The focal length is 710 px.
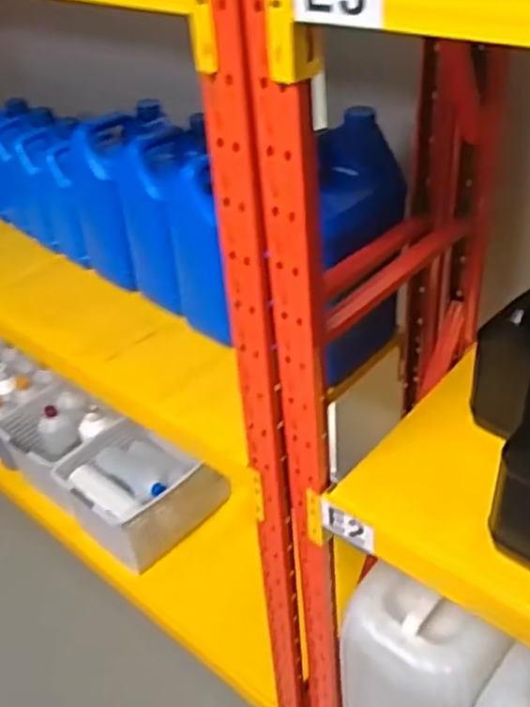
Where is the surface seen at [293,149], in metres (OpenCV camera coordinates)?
(0.025, -0.182, 0.632)

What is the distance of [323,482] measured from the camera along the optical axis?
900 millimetres

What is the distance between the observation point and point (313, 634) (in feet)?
3.707

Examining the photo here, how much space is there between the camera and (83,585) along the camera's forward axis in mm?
2380

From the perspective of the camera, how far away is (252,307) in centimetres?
77.4

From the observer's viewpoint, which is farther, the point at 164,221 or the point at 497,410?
the point at 164,221

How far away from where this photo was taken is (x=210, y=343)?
115.4cm

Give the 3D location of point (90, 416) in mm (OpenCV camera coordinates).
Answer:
(-442, 160, 1813)

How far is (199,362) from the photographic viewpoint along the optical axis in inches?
44.13

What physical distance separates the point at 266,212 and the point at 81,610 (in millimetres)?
2024

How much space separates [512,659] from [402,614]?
16.3cm

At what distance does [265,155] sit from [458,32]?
213 mm

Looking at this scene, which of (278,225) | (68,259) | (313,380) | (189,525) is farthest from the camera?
(189,525)

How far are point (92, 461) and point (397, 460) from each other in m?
0.993

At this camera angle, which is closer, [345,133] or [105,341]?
[345,133]

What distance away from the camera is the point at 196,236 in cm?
109.1

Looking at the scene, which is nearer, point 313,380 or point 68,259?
point 313,380

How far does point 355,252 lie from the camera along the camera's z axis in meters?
0.939

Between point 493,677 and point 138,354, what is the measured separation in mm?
722

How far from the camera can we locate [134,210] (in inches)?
45.77

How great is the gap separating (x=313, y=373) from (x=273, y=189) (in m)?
0.219

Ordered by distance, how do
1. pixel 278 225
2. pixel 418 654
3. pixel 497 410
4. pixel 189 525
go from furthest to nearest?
pixel 189 525, pixel 418 654, pixel 497 410, pixel 278 225

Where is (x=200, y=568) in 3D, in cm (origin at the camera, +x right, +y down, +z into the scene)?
(-16.1, 53.5, 176.6)
